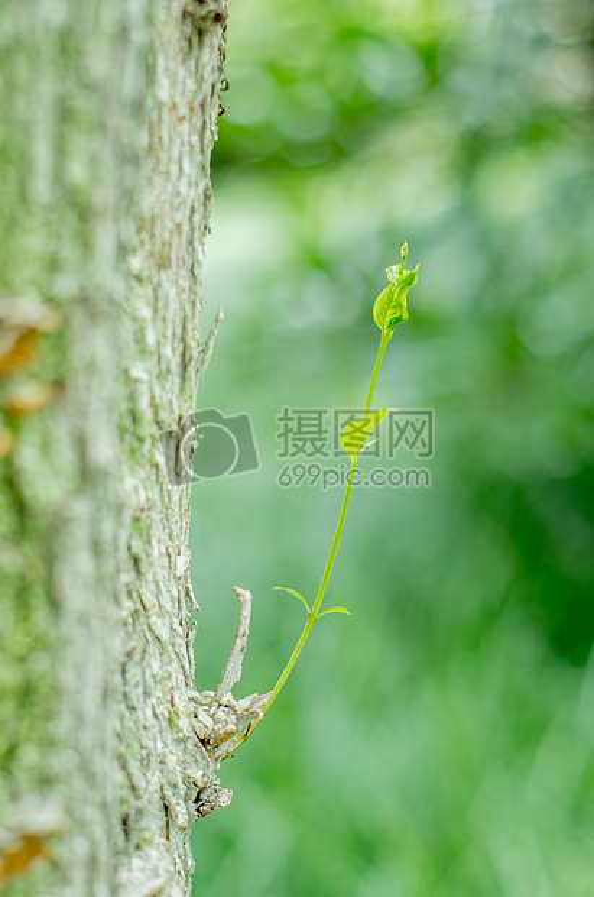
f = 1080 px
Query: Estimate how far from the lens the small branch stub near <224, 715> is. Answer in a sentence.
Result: In this image, the depth of the small branch stub near <224, 715> is roughly 27.1 centimetres.
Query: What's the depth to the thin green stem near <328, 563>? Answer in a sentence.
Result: From the viewpoint of this photo, the thin green stem near <328, 563> is 27.2 centimetres away.
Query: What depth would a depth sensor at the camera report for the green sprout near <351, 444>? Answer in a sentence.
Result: The green sprout near <351, 444> has a depth from the camera of 26.5 centimetres.
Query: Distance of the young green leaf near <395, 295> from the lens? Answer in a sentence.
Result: In camera coordinates, the young green leaf near <395, 295> has a depth of 25.3 centimetres.
